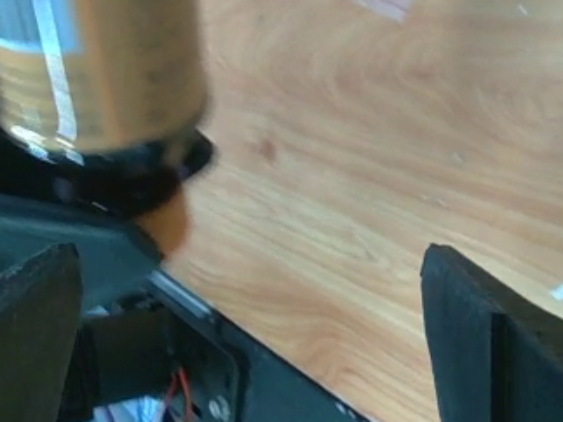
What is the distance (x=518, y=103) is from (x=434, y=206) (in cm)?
6.2

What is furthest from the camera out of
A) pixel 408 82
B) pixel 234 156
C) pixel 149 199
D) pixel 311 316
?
pixel 234 156

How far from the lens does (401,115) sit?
13.52 inches

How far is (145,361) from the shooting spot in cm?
51.0

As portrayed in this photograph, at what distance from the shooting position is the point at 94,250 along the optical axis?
162 millimetres

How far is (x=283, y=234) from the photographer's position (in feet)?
1.41

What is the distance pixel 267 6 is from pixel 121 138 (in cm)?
30.0

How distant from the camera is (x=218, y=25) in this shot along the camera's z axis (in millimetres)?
471

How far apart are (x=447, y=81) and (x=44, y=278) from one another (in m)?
0.23

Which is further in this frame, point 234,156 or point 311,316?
point 234,156

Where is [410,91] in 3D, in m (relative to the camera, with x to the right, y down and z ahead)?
(0.058, -0.054, 0.338)

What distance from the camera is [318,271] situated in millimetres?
404

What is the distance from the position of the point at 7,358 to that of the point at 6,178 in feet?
0.35

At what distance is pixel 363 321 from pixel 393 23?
0.477 feet

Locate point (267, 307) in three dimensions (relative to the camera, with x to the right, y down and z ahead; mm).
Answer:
(-8, 56, 447)

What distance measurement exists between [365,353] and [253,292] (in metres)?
0.10

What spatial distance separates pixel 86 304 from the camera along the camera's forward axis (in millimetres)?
175

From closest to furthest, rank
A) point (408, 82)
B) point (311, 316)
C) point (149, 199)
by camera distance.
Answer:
point (149, 199), point (408, 82), point (311, 316)

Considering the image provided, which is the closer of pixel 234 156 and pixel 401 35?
pixel 401 35

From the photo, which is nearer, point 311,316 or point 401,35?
point 401,35

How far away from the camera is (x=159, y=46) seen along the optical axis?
139 mm

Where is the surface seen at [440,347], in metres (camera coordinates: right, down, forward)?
(0.028, 0.024, 0.132)

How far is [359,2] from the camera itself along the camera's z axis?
34.7 cm
